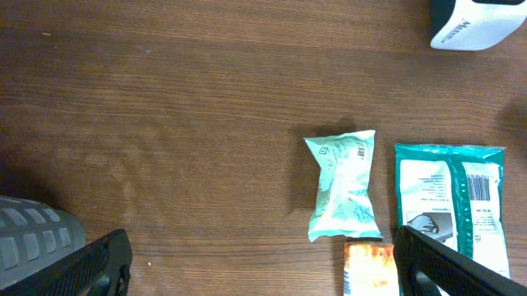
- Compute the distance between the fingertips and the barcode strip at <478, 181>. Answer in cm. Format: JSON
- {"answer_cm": 34.9}
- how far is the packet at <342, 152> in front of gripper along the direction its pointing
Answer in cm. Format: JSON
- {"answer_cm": 19.1}
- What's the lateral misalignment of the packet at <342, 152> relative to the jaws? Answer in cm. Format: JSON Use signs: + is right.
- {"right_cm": 8.7}
